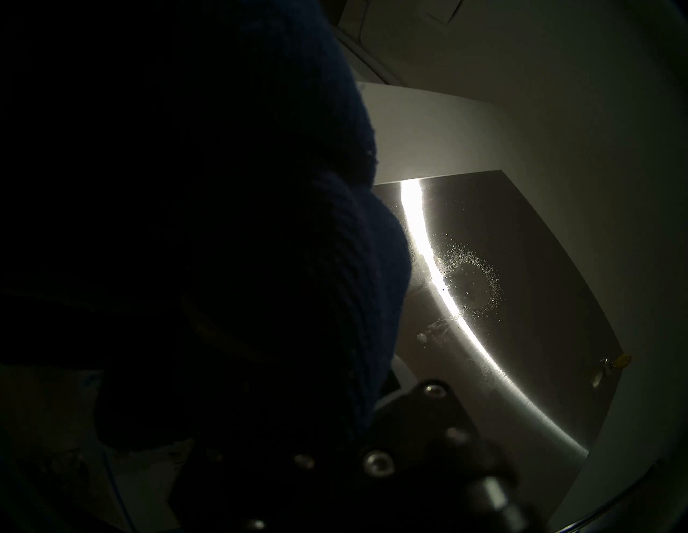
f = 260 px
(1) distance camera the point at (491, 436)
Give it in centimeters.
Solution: Somewhere near 14.5 centimeters.
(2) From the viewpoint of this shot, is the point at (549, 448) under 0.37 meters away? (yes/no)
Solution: Yes
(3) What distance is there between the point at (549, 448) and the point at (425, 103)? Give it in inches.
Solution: My estimate is 23.2 inches.
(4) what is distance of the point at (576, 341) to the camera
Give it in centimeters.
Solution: 21.7 centimeters or so.
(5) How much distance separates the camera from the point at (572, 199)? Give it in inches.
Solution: Estimated at 20.4 inches.
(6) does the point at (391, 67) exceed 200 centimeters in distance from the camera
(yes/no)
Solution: No
